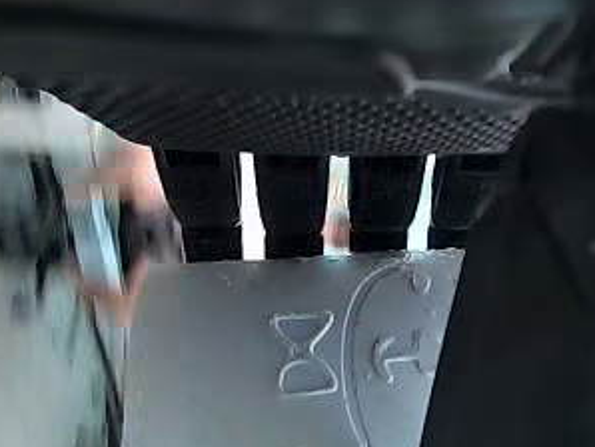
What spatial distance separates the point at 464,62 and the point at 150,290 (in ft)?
0.237

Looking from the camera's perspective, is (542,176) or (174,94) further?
(174,94)

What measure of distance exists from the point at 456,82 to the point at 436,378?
0.097 ft

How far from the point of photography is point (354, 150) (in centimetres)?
8.5

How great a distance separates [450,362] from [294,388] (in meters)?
0.040

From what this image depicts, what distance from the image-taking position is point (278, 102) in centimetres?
7.7

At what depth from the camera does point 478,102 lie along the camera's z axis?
0.063m

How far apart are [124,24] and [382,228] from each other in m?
0.082

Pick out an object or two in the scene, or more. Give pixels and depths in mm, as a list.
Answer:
- cup [270,446]: 89 mm

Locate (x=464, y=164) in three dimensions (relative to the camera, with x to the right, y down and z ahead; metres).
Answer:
(0.031, -0.011, 0.110)

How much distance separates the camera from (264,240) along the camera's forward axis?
0.417 ft

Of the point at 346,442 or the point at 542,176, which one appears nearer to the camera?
the point at 542,176

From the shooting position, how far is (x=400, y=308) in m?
0.099

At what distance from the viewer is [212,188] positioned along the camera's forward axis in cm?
12.2

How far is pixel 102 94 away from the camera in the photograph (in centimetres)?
7.8

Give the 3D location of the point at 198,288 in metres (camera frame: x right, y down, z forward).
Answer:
(-0.017, 0.011, 0.106)

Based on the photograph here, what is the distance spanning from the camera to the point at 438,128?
0.251 ft

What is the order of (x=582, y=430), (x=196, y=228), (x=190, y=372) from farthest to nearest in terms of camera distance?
(x=196, y=228) > (x=190, y=372) > (x=582, y=430)
